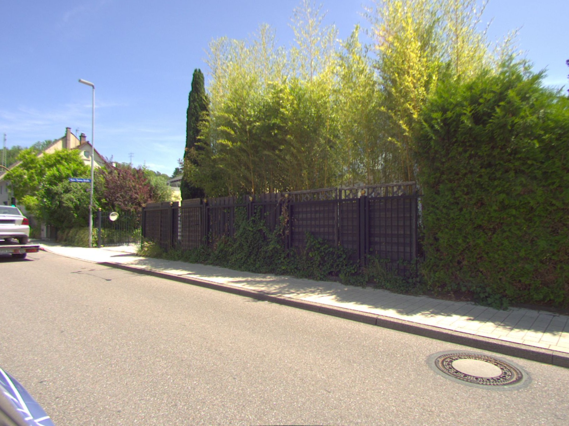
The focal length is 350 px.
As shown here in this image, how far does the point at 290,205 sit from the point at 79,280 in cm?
554

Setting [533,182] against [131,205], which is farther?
[131,205]

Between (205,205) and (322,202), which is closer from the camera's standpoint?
(322,202)

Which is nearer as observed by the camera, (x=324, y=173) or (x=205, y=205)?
(x=324, y=173)

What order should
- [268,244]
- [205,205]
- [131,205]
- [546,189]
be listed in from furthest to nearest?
1. [131,205]
2. [205,205]
3. [268,244]
4. [546,189]

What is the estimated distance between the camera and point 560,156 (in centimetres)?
507

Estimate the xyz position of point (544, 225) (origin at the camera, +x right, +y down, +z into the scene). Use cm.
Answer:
(368, 17, 491)

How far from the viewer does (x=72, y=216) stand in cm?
1954

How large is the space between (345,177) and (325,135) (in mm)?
1136

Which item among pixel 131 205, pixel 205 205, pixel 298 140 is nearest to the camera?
pixel 298 140

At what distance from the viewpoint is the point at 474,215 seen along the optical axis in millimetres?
5544

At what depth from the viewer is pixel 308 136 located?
8.51 metres

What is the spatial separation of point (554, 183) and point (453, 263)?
1819 mm

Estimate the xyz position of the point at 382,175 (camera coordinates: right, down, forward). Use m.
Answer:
(2.41, -0.89, 8.59)

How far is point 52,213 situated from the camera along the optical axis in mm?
21151

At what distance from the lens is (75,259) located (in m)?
14.2

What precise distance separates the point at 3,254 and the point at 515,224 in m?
14.5

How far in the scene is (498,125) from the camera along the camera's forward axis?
16.6 ft

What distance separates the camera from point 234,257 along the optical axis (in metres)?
9.88

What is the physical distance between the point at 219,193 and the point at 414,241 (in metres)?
6.34

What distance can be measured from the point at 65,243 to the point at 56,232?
114 inches

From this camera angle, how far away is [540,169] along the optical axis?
494 centimetres

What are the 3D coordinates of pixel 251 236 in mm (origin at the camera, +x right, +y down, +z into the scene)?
(-879, 622, 9479)
